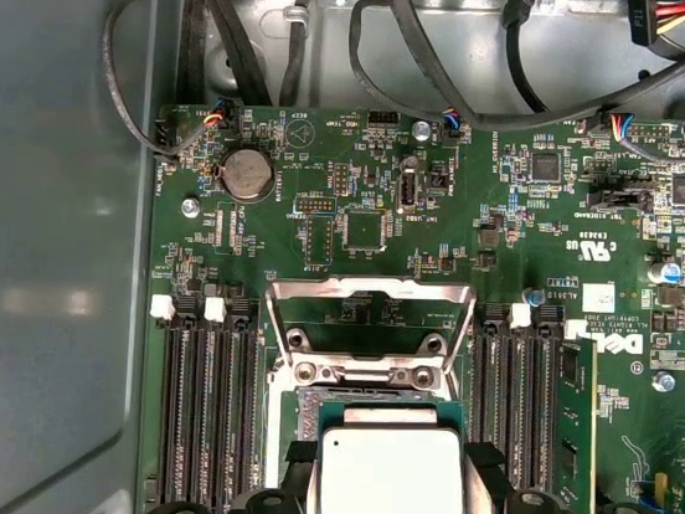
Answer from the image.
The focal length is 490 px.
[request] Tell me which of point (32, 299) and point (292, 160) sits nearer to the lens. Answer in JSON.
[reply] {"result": "point (32, 299)"}
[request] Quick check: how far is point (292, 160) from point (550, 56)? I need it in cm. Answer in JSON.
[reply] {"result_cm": 12.7}
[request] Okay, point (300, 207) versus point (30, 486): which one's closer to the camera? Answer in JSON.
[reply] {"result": "point (30, 486)"}
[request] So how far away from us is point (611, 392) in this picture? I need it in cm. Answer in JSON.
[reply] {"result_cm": 19.5}
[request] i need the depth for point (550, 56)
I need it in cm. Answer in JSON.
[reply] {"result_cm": 21.8}
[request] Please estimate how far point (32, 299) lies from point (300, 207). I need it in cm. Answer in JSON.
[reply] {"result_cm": 10.1}
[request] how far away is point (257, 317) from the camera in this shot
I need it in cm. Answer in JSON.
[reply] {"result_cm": 20.1}
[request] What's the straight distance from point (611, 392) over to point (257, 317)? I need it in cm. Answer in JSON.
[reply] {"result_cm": 14.6}
